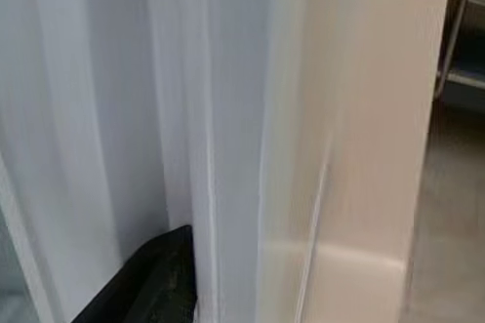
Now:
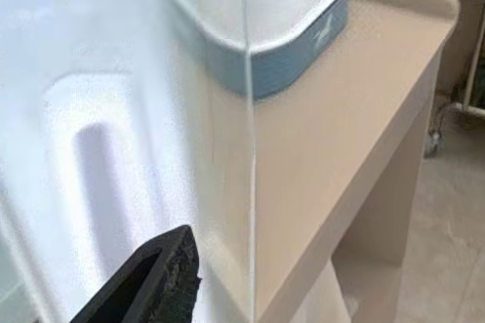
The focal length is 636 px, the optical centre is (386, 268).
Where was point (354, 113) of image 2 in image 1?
[394, 79]
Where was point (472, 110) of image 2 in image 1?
hidden
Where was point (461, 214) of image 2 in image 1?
hidden
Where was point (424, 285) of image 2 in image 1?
hidden
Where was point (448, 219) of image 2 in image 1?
hidden
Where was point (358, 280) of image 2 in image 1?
hidden
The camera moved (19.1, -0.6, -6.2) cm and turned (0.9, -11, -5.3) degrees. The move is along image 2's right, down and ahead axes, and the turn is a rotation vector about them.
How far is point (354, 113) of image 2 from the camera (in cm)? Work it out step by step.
In image 1: (394, 79)
Lens distortion: small
With the camera's turn undone = (394, 79) rotated by (-0.9, 11, 5.3) degrees = (535, 93)
Shift in x = 535 - 354 = 181 px
Pixels from centre = 535 - 386 = 149 px
Depth = (focal length * move right - pixels from centre * move ahead) / shift = (636 * 19.1 - 149 * (-6.2)) / 181 = (12147.6 - (-923.8)) / 181 = 13071.4 / 181 = 72.2 cm
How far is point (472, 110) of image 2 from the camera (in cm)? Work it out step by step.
In image 1: hidden, so can't triangulate
Estimated depth ≈ 220.5 cm
